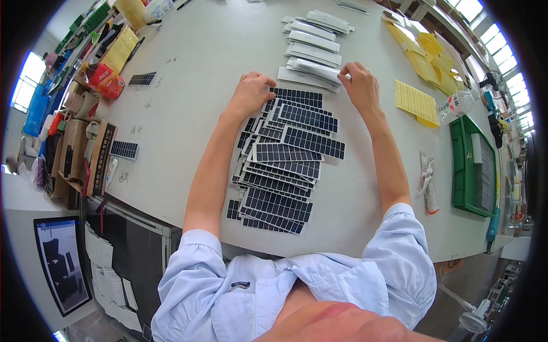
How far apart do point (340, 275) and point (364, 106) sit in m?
0.30

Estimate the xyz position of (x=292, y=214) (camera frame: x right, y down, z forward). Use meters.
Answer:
(0.042, 0.075, 0.334)

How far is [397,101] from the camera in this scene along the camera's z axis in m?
0.38

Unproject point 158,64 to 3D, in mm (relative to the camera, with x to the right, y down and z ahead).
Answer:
(-345, -342, 378)

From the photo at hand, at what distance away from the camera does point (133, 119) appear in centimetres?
37.2

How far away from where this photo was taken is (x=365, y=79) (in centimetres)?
26.1

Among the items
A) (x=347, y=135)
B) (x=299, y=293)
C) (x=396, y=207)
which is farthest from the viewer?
(x=347, y=135)

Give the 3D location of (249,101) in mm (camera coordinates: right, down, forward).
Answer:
(-39, -139, 306)

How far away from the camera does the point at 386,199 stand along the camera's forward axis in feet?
1.04

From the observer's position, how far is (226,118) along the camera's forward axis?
29.7cm

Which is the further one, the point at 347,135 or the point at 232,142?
the point at 347,135

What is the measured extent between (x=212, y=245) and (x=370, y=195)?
1.127 ft

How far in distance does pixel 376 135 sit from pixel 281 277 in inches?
11.96

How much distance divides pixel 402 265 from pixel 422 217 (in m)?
0.33

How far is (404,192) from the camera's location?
11.34 inches

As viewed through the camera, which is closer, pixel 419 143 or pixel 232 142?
pixel 232 142

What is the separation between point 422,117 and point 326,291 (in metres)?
0.53

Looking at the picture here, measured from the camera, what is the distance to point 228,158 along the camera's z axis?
319 mm

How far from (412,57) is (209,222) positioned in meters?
0.81

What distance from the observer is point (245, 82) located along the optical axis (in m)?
0.32

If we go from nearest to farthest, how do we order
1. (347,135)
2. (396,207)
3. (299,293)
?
(299,293) < (396,207) < (347,135)

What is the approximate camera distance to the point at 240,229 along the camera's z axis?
348mm
